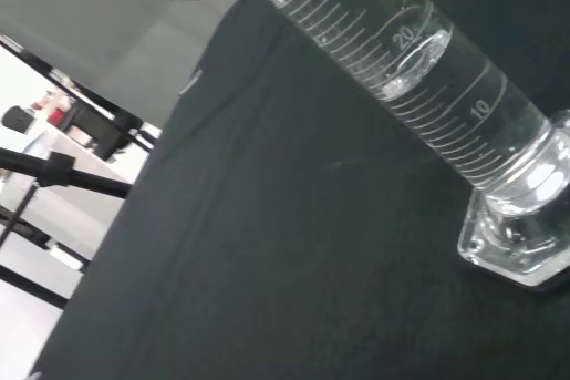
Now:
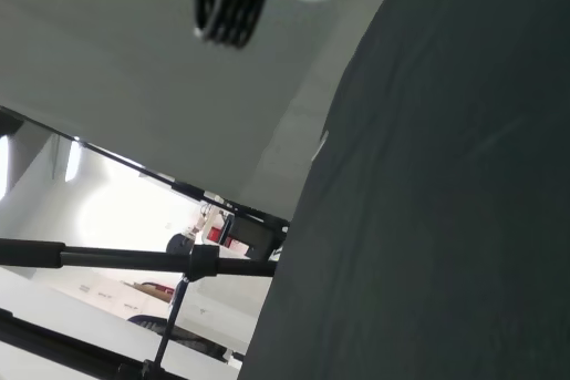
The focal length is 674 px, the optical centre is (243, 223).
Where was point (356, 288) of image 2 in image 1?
[205, 247]
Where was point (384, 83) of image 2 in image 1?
[264, 52]
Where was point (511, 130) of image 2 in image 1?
[355, 164]
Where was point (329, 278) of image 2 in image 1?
[181, 227]
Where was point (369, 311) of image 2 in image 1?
[212, 273]
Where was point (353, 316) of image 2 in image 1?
[198, 271]
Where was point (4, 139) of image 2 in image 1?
out of view
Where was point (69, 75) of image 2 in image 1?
out of view
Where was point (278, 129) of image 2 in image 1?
[148, 33]
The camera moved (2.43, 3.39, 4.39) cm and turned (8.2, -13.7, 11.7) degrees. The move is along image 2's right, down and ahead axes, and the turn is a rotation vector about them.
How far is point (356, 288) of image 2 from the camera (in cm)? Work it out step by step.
In image 1: (205, 247)
Lens distortion: small
Corrected for the turn = (205, 247) rotated by (-8.2, 13.7, -11.7) degrees = (383, 336)
Shift in y = 336 − 288 = 48 px
Pixels from centre = 336 − 223 = 113 px
Depth = (focal length × move down − pixels from centre × move ahead) ÷ shift = (674 × 3.39 − 113 × 4.39) ÷ 48 = (2284.86 − 496.07) ÷ 48 = 1788.79 ÷ 48 = 37.3 cm
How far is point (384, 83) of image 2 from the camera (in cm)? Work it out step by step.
In image 1: (264, 52)
Lens distortion: small
Corrected for the turn = (264, 52) rotated by (-8.2, 13.7, -11.7) degrees = (400, 131)
Shift in y = 131 − 83 = 48 px
Pixels from centre = 131 − 223 = -92 px
Depth = (focal length × move down − pixels from centre × move ahead) ÷ shift = (674 × 3.39 − (-92) × 4.39) ÷ 48 = (2284.86 − (-403.88)) ÷ 48 = 2688.74 ÷ 48 = 56.0 cm
